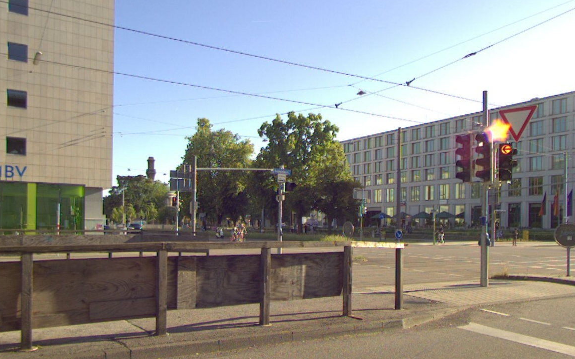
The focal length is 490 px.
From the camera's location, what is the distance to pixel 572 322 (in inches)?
297

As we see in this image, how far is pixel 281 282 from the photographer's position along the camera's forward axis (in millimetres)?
6612

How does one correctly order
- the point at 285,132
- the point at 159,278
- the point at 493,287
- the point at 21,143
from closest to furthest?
the point at 159,278 < the point at 493,287 < the point at 21,143 < the point at 285,132

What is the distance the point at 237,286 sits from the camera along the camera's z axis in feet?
20.4

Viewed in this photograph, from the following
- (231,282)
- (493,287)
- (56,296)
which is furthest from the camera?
(493,287)

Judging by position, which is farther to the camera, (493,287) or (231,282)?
(493,287)

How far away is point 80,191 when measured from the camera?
37.8 meters

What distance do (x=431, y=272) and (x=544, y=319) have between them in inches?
275

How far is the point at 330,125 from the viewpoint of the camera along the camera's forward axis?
6885 centimetres

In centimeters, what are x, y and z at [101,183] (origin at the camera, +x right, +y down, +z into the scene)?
(-1472, 29, 3821)

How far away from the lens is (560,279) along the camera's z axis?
12.4 m

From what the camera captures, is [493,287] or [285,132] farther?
[285,132]

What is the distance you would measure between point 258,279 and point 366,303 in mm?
2549

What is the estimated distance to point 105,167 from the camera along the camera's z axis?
38441 mm

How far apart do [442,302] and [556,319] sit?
5.59 feet

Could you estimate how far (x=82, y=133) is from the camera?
3771cm

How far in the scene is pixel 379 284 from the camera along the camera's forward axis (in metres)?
11.3

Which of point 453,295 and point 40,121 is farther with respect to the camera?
point 40,121

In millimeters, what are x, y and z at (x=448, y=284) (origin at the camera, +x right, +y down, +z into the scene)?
(3609, 2279, 11135)

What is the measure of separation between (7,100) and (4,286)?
4214cm

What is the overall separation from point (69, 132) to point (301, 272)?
115 ft

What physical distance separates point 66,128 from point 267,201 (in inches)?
1500

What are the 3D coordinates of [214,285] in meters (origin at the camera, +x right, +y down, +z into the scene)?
(-0.93, 1.28, 6.06)
